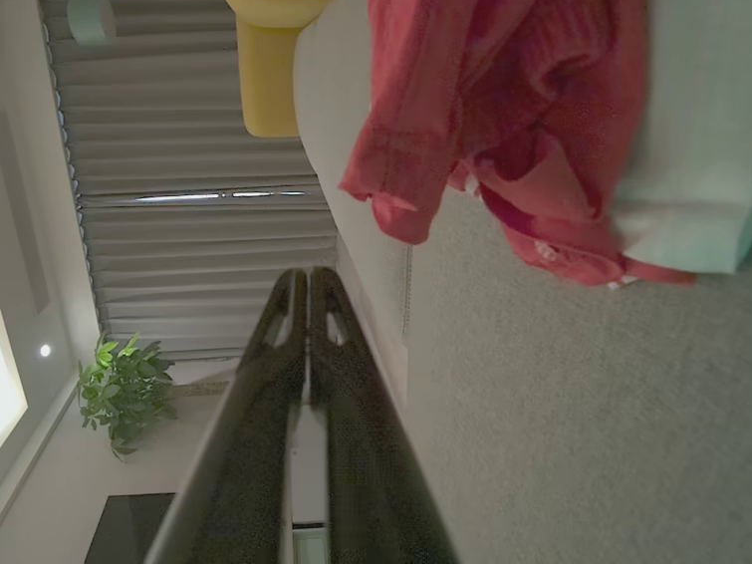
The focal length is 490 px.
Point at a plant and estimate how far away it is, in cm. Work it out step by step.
Pixel: (124, 381)
Endpoints: (83, 424), (163, 359)
Size in the image = sqrt((163 - 83)^2 + (424 - 359)^2) = 103 px
Real size: about 71.2 cm
Distance = focal length * real size / size in the image = 490 * 71.2 / 103 = 338.7 cm
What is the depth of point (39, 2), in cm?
326.6
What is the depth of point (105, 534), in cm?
266.2
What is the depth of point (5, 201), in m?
3.319
